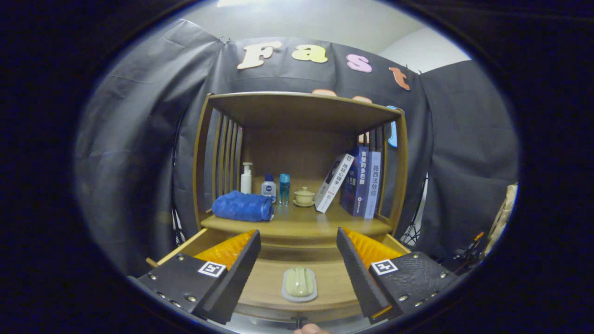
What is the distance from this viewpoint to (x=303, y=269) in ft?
0.983

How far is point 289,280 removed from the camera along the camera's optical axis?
0.256 meters

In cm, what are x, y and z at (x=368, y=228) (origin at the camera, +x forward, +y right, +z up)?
(36.6, 18.8, -17.8)

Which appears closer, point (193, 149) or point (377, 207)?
point (377, 207)

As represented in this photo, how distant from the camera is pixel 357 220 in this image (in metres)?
0.438

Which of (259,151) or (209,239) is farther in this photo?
(259,151)

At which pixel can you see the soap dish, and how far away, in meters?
[299,284], 0.243 meters

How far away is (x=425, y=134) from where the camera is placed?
30.19 inches

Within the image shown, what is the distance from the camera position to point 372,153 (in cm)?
44.5

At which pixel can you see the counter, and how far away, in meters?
(301, 227), 0.383 meters

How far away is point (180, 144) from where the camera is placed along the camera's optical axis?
0.577 meters

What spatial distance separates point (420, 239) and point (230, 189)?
1279mm

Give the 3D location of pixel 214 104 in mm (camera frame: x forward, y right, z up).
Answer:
(336, -242, 221)

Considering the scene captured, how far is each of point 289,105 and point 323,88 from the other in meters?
0.476

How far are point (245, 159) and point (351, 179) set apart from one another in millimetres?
457

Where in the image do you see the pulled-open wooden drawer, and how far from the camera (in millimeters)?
(334, 283), 248 millimeters

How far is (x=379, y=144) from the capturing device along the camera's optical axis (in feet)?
1.600

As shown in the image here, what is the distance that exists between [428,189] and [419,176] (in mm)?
215

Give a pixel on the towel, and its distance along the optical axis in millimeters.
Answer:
[242,206], 380 millimeters

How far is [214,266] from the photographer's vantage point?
6.2cm

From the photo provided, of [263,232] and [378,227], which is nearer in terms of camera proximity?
[263,232]
